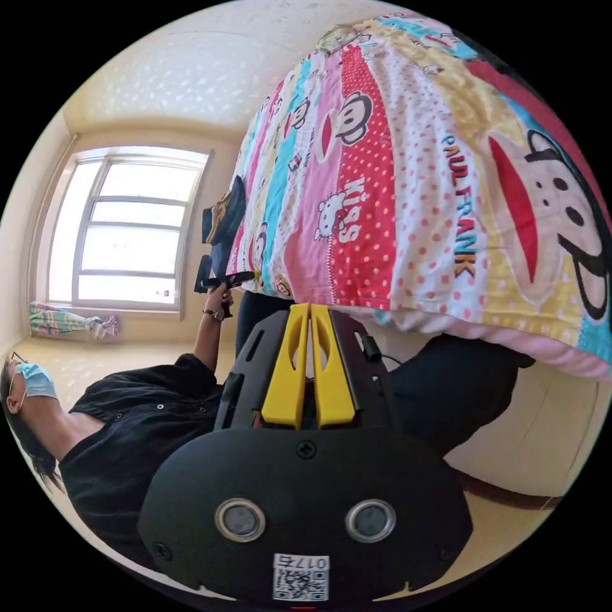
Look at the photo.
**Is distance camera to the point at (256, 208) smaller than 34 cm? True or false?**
False

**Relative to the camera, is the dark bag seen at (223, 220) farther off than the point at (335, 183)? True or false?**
True

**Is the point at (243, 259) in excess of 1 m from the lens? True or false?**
False

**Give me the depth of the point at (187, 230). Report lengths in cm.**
Approx. 142.5 cm

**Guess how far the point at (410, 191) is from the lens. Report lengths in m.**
Approx. 0.160 m

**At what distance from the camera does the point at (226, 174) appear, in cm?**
Approx. 143.6 cm

